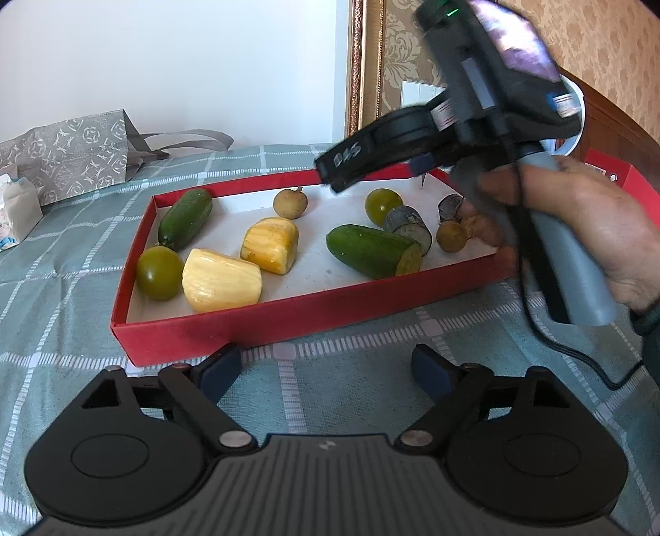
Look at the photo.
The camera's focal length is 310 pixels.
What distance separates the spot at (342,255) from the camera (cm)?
21.6 centimetres.
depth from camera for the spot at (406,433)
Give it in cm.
6.2 centimetres.
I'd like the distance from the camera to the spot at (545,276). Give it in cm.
12.1 centimetres.
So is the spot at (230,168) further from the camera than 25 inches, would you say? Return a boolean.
False
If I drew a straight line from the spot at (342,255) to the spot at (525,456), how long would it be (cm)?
18.1 centimetres.
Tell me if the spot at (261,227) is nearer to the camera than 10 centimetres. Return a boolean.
False
